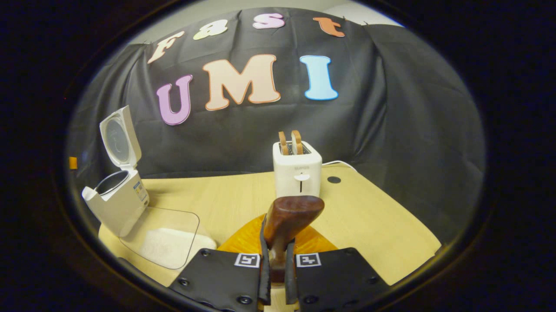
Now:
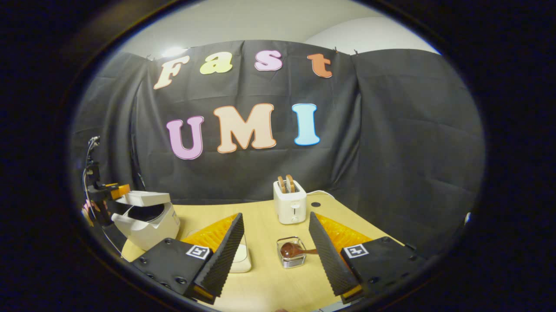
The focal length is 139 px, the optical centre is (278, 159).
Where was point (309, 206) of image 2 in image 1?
[325, 181]
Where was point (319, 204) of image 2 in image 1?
[338, 180]
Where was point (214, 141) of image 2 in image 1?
[203, 99]
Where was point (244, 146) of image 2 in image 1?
[238, 101]
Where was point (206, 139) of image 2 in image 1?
[194, 98]
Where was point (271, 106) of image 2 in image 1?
[272, 57]
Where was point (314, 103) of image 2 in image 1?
[327, 56]
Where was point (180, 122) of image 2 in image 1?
[169, 86]
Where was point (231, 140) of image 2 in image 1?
[222, 94]
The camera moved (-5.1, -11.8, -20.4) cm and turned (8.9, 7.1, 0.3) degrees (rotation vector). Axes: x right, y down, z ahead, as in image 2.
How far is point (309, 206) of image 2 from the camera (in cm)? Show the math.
Same point in image 1: (325, 181)
Lens distortion: too large to triangulate
Estimated depth: about 67.4 cm
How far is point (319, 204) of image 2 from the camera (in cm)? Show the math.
Same point in image 1: (338, 180)
Lens distortion: too large to triangulate
Estimated depth: about 68.5 cm
